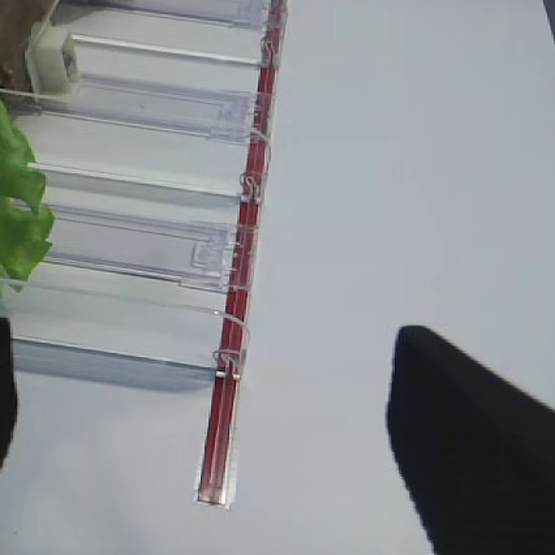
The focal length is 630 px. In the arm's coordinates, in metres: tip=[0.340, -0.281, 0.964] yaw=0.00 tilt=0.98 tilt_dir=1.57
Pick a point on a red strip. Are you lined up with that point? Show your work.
Red strip: at (224, 399)
Where the gripper would land, going straight down: (204, 517)
Gap right in the picture ≈ 0.009 m
Gap up in the picture ≈ 0.049 m
Picture right, in the arm's axes = (cos(yaw), sin(yaw)) = (cos(0.00), sin(0.00)) = (1.000, 0.000)
Picture up, in the arm's axes = (-sin(yaw), cos(yaw)) = (0.000, 1.000)
Move = gap right × picture right + gap up × picture up = 0.009 × (1.000, 0.000) + 0.049 × (0.000, 1.000) = (0.009, 0.049) m
Target = tip + move = (0.340, -0.281) + (0.009, 0.049) = (0.349, -0.232) m
Length of the move = √(0.009² + 0.049²) = 0.050 m
Lined up (within 0.02 m)? 0.050 ≥ 0.02, so no
